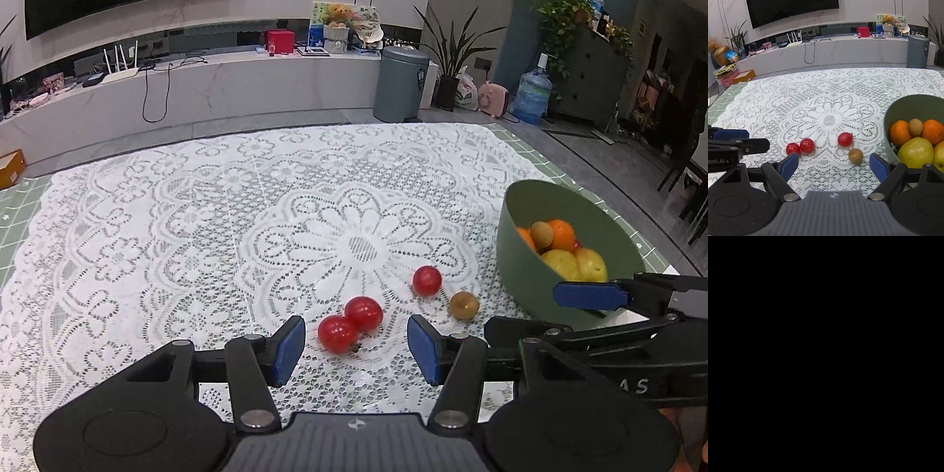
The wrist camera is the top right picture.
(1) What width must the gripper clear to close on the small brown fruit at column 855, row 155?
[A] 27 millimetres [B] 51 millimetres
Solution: [A]
